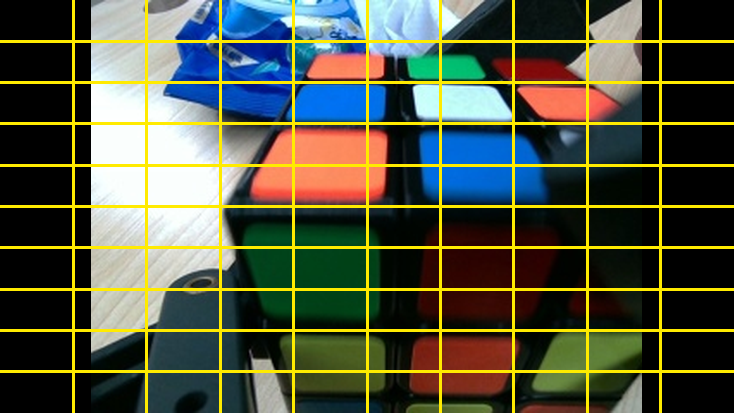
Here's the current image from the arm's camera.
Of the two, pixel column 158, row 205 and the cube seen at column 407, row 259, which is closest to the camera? the cube seen at column 407, row 259
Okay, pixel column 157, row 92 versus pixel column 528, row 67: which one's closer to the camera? pixel column 528, row 67
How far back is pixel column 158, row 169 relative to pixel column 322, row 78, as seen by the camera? ~0.161 meters
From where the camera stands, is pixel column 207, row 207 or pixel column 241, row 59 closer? pixel column 207, row 207
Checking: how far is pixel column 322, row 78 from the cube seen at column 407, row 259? ~0.038 meters
